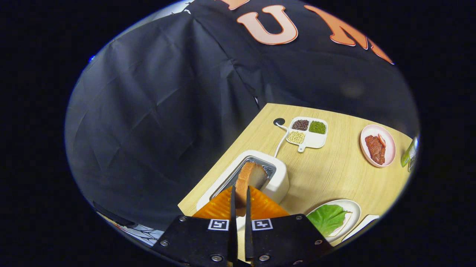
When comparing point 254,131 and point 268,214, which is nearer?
point 268,214

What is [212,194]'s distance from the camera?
0.785 ft

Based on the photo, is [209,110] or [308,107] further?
[209,110]

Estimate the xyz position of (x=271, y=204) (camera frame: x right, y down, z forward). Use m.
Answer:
(0.029, 0.071, 0.096)

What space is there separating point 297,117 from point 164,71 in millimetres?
796

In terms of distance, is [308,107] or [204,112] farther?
[204,112]

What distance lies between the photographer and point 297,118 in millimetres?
509

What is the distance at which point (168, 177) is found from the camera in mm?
653

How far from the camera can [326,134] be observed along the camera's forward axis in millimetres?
379

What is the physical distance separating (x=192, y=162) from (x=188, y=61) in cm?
80.7

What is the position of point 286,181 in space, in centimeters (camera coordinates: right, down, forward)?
(9.8, 10.6, 23.8)

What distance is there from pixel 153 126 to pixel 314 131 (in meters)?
0.795

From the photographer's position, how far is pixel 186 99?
0.685 m

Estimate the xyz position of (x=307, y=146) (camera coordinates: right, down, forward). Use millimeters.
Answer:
(236, 31, 391)

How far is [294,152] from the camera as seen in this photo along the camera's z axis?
416 millimetres

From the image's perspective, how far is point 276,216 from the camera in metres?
0.075

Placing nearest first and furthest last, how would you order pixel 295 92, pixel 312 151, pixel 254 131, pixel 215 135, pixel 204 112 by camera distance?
pixel 312 151 → pixel 254 131 → pixel 295 92 → pixel 204 112 → pixel 215 135

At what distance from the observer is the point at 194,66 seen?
671 millimetres

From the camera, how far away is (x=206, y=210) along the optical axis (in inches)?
3.35

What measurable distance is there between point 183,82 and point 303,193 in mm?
886

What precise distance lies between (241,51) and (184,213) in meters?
1.114

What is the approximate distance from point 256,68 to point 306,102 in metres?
0.437

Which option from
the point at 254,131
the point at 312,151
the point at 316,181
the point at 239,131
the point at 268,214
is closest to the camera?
the point at 268,214
